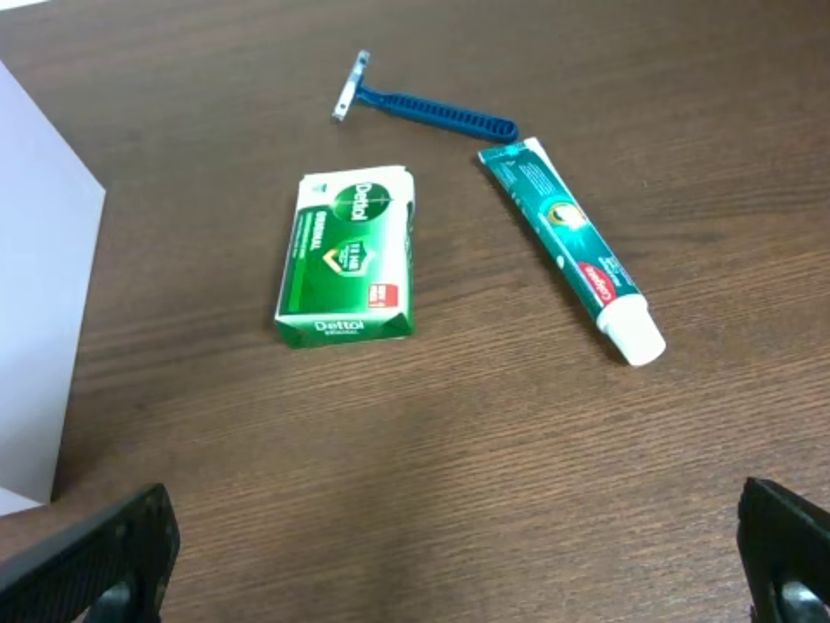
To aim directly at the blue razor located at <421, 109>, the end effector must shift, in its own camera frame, up.
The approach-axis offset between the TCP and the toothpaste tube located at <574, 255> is 165 mm.
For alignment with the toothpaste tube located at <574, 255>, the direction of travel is right.
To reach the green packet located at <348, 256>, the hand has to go left.
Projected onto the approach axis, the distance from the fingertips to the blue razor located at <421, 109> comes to 282 mm.
